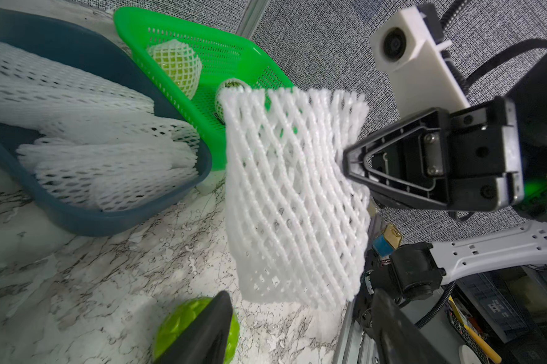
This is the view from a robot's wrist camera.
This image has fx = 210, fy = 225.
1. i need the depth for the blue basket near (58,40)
24.6 centimeters.
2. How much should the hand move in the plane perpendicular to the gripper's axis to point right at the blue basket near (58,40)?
Left: 28.6 centimeters, up: 11.9 centimeters.
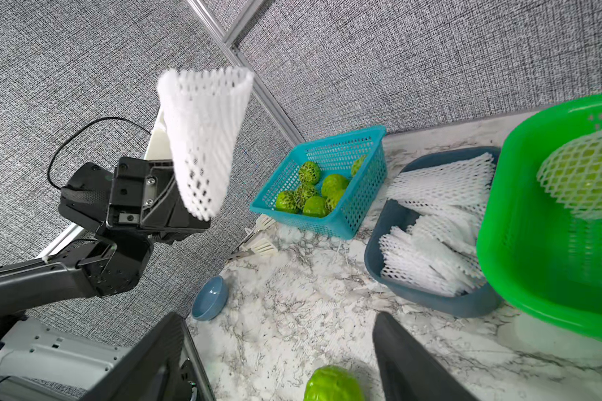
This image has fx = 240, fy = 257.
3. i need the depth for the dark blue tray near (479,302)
26.8 centimeters.
